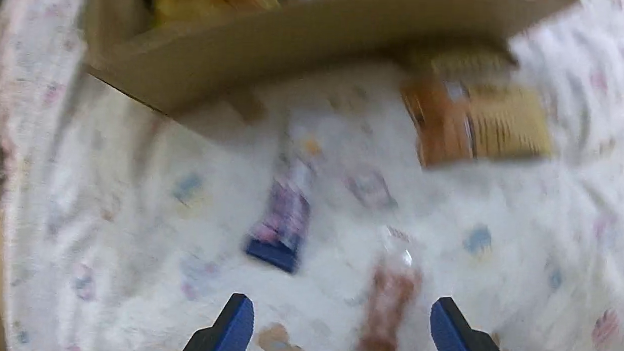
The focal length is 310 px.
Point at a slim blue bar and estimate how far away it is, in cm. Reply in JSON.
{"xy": [283, 220], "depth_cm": 15.8}
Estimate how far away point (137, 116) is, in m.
0.165
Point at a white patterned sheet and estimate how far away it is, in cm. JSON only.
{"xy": [590, 251], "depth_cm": 15.3}
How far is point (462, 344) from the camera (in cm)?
8.0
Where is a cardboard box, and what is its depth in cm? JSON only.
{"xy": [319, 45], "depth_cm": 14.2}
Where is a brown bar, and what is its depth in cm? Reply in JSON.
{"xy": [389, 301], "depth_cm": 15.1}
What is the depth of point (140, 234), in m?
0.152
